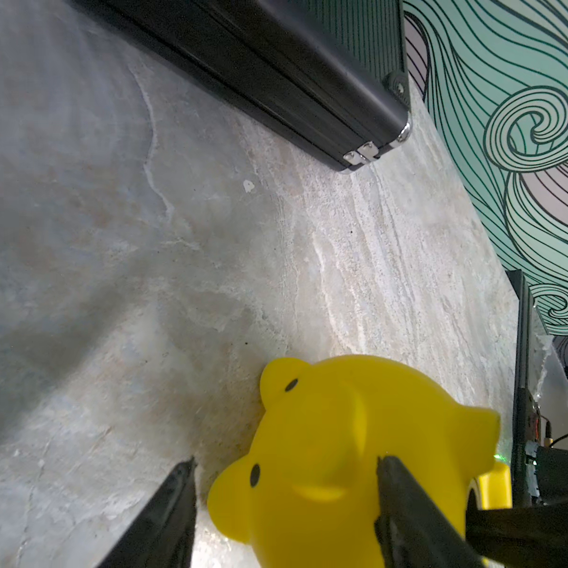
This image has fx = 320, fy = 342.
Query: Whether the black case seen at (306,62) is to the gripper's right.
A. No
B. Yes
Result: B.
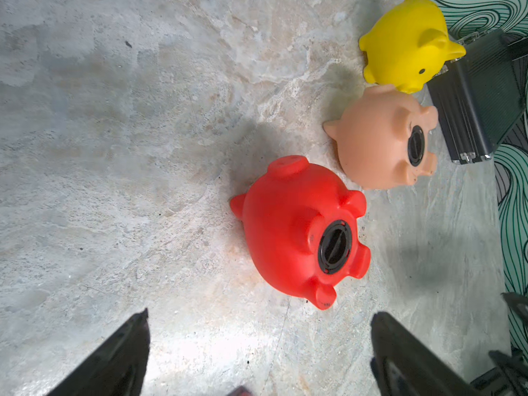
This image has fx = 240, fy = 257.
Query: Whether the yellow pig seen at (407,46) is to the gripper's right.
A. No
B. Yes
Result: B.
